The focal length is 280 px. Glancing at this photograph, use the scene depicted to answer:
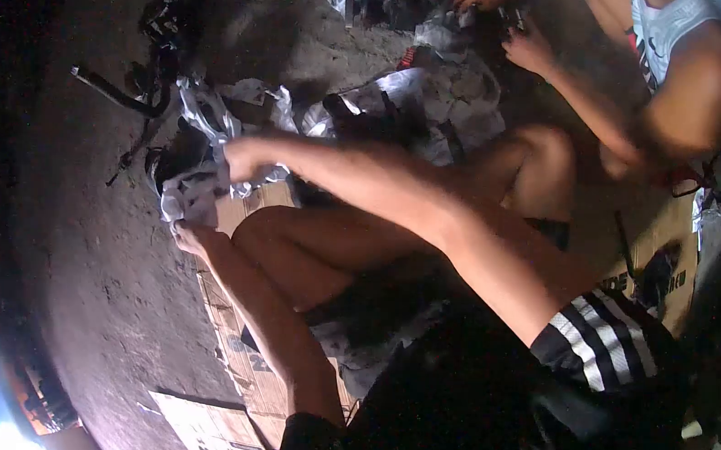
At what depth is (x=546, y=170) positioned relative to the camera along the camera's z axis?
16.15 inches

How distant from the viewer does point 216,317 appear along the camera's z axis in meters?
0.687

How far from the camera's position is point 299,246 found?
44.9 centimetres

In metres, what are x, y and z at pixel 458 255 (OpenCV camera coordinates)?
(0.084, 0.026, 0.232)

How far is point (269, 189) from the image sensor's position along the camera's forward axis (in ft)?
2.096

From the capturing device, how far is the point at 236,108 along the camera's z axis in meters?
0.642

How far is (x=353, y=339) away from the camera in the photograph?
460 millimetres

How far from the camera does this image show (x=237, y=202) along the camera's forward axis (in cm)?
64.9

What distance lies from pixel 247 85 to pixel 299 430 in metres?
0.753

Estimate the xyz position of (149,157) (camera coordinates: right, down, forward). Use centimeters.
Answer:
(-60.8, -19.5, 62.4)

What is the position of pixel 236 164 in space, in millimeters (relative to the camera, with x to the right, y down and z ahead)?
(-168, -82, 348)

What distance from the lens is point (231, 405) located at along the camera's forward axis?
72.9 cm

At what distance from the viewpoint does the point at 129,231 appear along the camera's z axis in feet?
2.368
